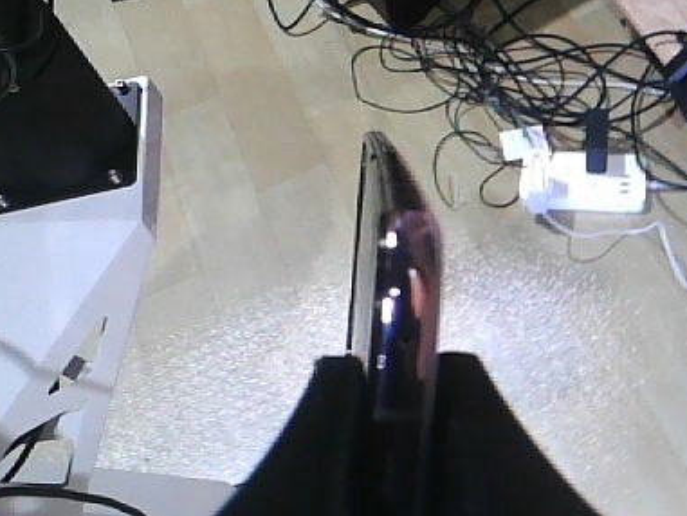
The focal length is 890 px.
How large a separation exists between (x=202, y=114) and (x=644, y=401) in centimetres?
88.4

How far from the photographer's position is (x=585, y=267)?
126.5 centimetres

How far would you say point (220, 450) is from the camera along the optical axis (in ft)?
4.15

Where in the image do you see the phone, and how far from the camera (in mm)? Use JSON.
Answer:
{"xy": [393, 264], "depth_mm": 103}

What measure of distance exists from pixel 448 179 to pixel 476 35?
296mm

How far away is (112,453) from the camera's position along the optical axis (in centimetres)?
130.2

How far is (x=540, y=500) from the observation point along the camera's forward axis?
83 mm

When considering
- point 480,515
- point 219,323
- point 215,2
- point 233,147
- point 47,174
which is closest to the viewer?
point 480,515

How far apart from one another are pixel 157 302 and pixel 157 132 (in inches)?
33.79

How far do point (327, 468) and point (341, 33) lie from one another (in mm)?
1579

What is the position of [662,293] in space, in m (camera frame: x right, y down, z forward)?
(0.441, 0.049, 1.220)

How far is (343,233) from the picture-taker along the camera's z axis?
139.4cm

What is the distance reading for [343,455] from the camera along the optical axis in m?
0.09

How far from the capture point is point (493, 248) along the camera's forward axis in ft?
4.32

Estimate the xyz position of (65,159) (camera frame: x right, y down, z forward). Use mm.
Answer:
(-162, -58, 534)

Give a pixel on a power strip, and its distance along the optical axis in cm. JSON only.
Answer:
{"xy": [586, 177], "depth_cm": 128.9}

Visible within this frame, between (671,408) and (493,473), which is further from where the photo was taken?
(671,408)

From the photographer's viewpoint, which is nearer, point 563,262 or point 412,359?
point 412,359

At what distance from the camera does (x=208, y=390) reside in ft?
4.31
